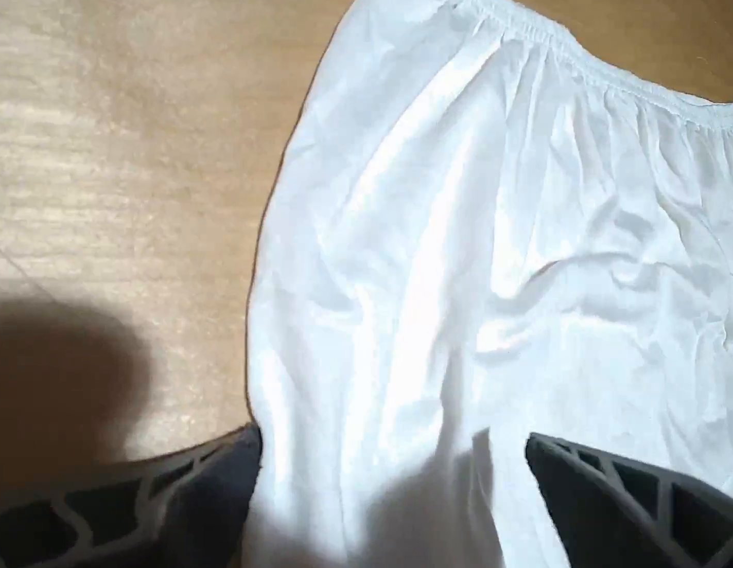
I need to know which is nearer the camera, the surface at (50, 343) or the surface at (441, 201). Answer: surface at (50, 343)
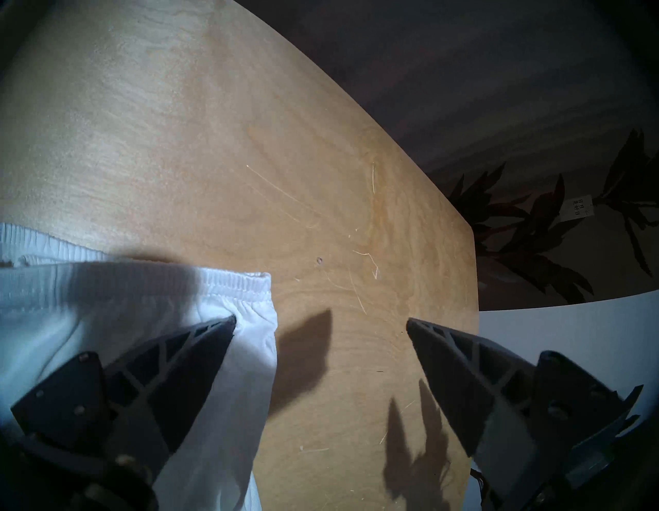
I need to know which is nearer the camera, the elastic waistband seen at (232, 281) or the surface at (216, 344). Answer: surface at (216, 344)
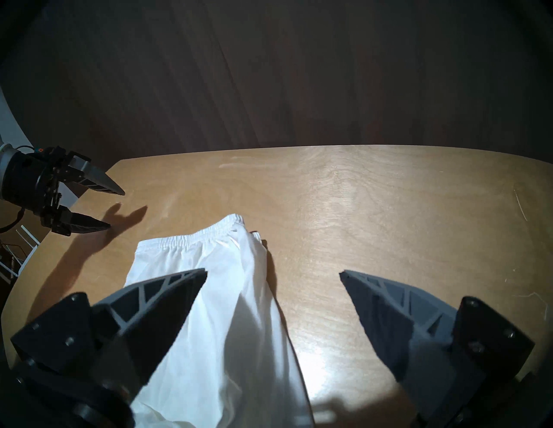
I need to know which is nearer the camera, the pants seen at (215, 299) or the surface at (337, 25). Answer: pants seen at (215, 299)
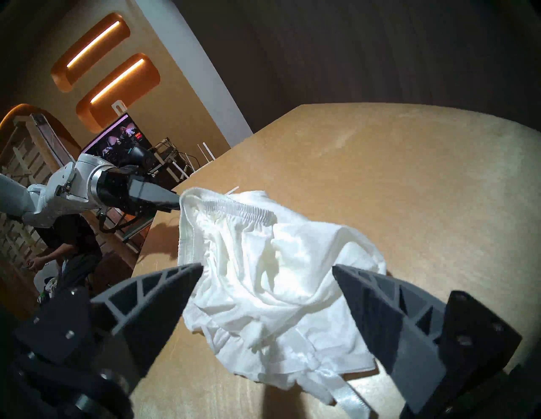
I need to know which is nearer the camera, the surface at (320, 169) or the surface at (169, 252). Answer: surface at (320, 169)
